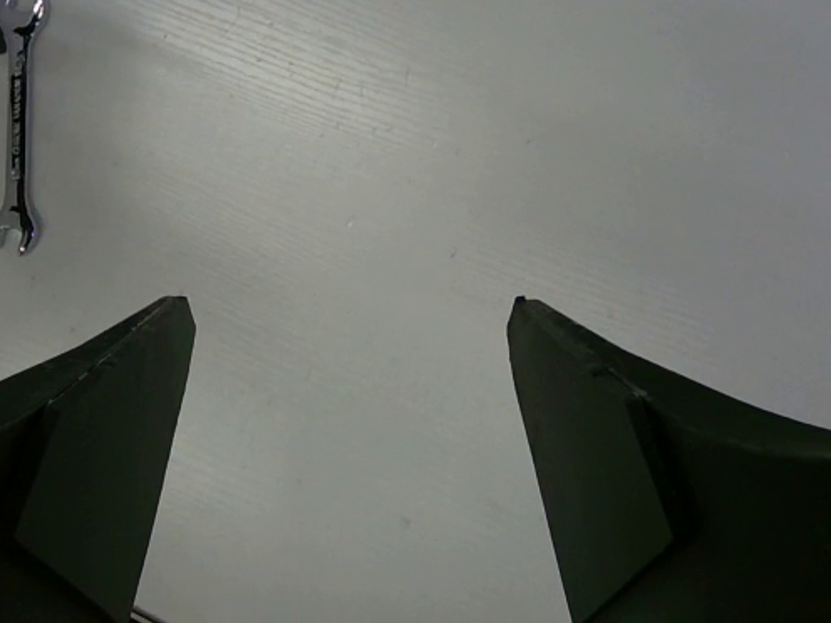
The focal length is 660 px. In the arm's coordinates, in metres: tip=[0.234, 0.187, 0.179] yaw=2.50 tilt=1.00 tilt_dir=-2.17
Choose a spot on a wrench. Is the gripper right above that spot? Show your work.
Wrench: at (22, 25)
Spot straight below the gripper: (379, 316)
Offset right in the picture ≈ -0.194 m
Offset up in the picture ≈ 0.160 m
Picture right, in the arm's axes = (cos(yaw), sin(yaw)) = (cos(2.50), sin(2.50)) = (-0.801, 0.598)
Picture up, in the arm's axes = (-sin(yaw), cos(yaw)) = (-0.598, -0.801)
Move = offset right * picture right + offset up * picture up = -0.194 * (-0.801, 0.598) + 0.160 * (-0.598, -0.801) = (0.060, -0.244) m
Target = tip + move = (0.234, 0.187) + (0.060, -0.244) = (0.294, -0.057) m
Length of the move = sqrt(0.060^2 + (-0.244)^2) = 0.251 m
Lined up (within 0.02 m)? 0.251 >= 0.02, so no
